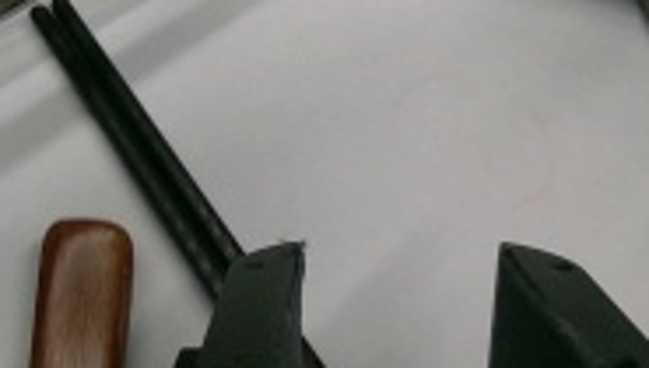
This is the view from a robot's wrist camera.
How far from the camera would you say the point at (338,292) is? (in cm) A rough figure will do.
15 cm.
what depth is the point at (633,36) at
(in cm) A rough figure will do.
21 cm.
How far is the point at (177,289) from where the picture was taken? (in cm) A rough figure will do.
14 cm.
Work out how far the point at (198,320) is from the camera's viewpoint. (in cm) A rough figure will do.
14 cm.
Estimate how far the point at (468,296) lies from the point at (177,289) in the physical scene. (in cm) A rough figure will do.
6 cm.
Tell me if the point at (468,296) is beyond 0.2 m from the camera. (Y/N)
N.
